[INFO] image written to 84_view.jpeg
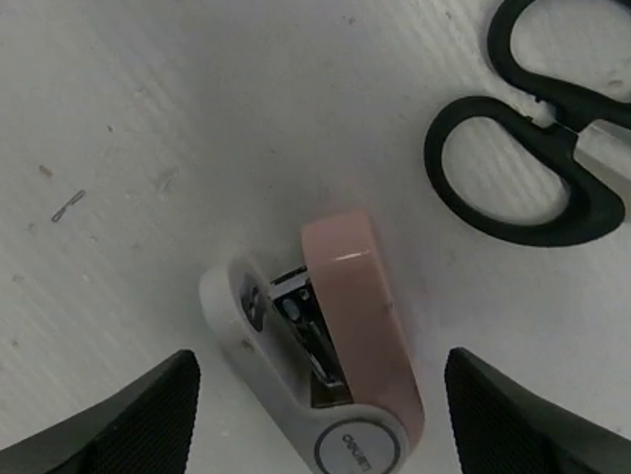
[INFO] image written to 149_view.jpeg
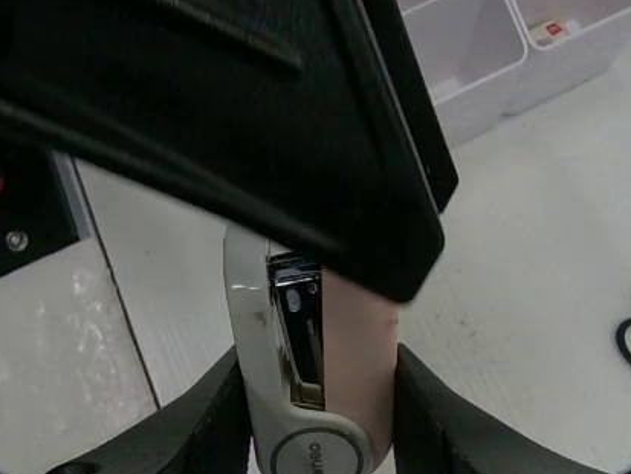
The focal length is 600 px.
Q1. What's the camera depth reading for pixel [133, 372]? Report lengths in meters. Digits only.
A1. 0.36

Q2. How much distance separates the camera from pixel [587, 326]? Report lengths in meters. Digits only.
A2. 0.36

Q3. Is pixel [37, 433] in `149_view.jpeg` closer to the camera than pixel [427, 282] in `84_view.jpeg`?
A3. No.

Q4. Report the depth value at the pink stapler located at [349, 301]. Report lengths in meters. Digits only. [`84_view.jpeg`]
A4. 0.13

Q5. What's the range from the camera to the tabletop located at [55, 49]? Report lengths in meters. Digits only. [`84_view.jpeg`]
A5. 0.14

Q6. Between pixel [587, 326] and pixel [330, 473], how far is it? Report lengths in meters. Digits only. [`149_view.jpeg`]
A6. 0.28

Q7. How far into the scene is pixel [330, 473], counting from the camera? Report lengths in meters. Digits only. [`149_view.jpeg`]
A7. 0.13

